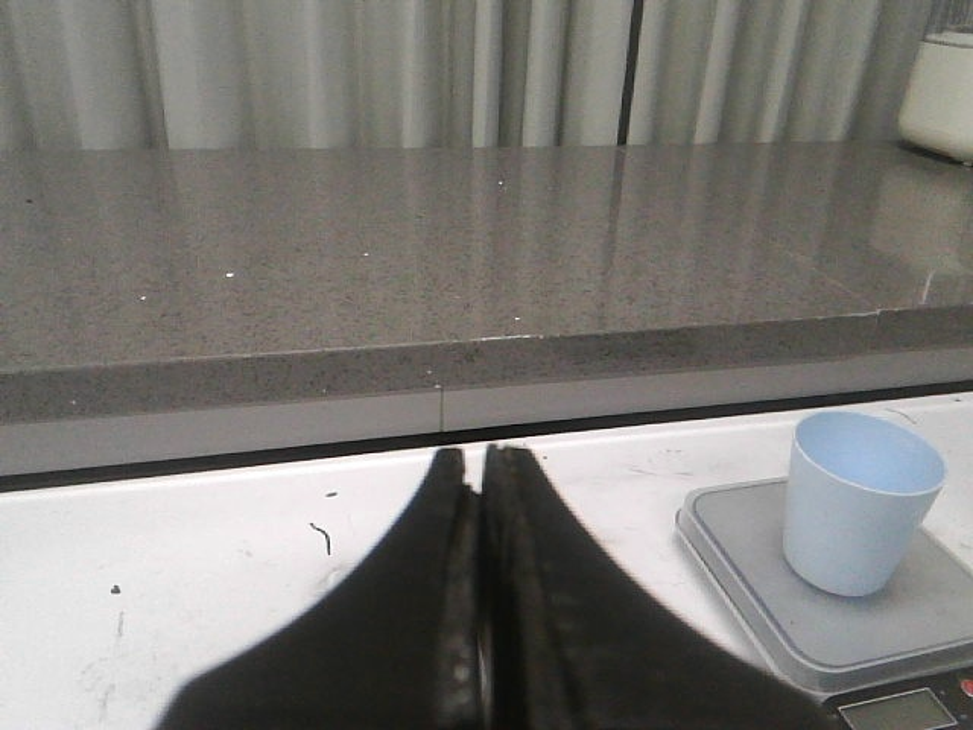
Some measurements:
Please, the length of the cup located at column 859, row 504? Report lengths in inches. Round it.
approximately 4 inches

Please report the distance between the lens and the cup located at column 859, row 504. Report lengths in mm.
approximately 379 millimeters

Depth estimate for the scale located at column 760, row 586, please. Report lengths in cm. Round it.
approximately 42 centimeters

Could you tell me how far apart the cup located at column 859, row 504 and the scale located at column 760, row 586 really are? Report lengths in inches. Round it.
approximately 3 inches

